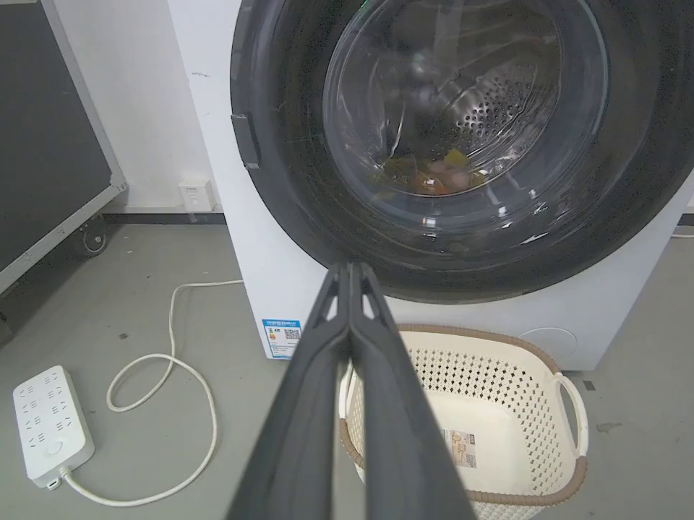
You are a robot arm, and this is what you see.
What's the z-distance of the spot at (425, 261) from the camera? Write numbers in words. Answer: forty-seven centimetres
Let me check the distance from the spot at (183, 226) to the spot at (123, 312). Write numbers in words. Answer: forty centimetres
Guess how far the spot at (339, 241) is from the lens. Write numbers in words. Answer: forty-seven centimetres
